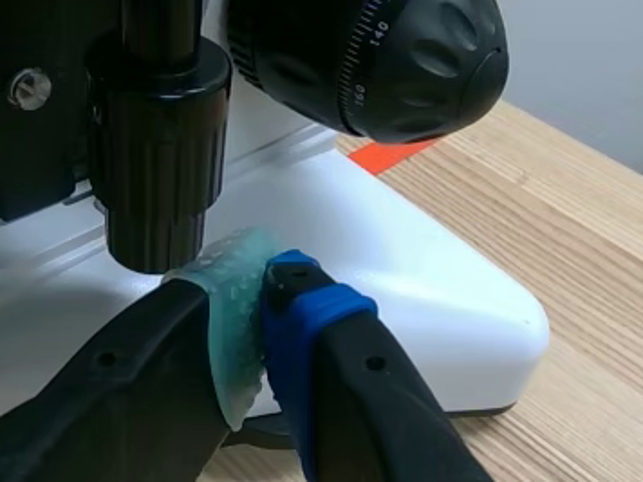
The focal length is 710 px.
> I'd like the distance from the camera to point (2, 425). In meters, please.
0.076 m.
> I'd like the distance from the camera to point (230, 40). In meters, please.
0.174 m.
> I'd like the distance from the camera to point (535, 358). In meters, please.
0.225 m.
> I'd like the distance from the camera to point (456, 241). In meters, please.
0.241 m.
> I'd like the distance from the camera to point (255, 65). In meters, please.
0.174 m.
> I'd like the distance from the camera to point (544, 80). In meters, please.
1.203 m.
